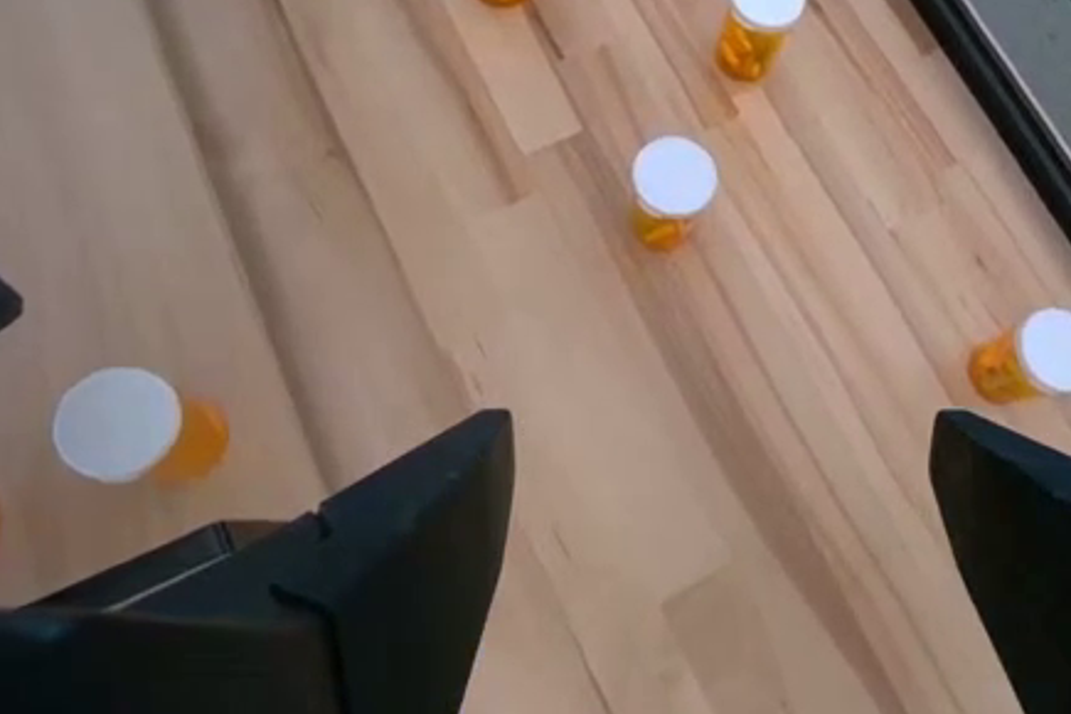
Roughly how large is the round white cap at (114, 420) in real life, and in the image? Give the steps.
Actual size ≈ 4.6 cm
Edges: (78, 385), (157, 463)
Apparent size = √((157 − 78)² + (463 − 385)²) = 111 px
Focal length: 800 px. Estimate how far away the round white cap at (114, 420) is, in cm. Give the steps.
Depth = focal length × actual size ÷ apparent size = 800 × 4.6 ÷ 111 = 33.2 cm
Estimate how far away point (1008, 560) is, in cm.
8.7
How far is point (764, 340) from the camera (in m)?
0.475
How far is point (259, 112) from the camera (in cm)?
48.0
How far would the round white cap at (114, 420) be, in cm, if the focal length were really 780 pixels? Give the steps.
Depth = focal length × actual size ÷ apparent size = 780 × 4.6 ÷ 111 = 32.3 cm
